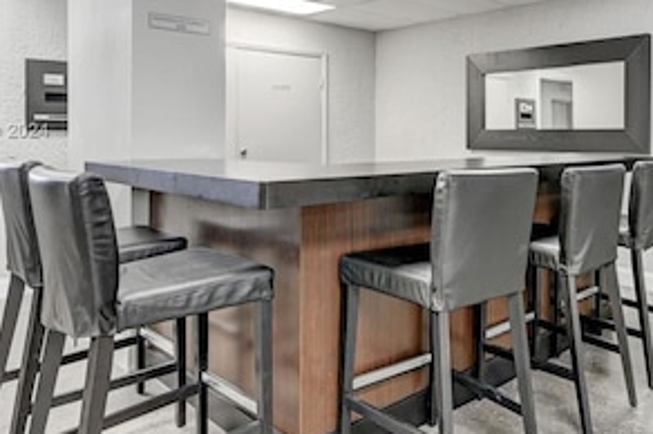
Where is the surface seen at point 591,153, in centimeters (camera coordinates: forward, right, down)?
(459, 222, -51)

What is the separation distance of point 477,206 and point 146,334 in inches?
76.1

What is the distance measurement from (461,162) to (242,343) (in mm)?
1225

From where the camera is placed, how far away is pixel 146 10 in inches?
130

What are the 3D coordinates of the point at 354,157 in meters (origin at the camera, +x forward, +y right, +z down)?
(7.01, 0.37, -0.70)

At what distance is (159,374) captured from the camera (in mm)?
2670

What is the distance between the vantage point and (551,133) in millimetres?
4985

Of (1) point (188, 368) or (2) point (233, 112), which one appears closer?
(1) point (188, 368)

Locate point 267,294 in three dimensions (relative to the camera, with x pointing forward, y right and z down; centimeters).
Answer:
(202, -16, 23)

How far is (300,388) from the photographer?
2.23 meters

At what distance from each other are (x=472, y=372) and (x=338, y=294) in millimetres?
835

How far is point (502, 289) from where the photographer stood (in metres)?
1.95

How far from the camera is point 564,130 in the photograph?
16.0 feet

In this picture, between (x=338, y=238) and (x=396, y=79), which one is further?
(x=396, y=79)

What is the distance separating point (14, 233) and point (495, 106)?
4.21 meters

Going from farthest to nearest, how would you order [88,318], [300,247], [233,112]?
[233,112]
[300,247]
[88,318]

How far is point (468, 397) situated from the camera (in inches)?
105

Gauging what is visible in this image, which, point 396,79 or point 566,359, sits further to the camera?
point 396,79

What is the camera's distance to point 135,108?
3.35m

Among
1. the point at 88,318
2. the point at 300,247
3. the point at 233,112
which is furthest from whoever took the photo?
the point at 233,112

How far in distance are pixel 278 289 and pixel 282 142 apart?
4233 millimetres

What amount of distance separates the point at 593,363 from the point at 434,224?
1.79 m

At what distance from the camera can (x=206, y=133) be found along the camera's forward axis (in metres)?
3.57
